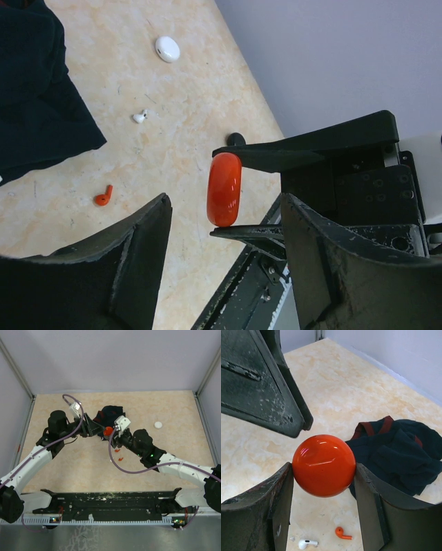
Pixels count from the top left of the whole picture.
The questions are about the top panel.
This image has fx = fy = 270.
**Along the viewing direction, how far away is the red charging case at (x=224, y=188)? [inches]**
6.2 inches

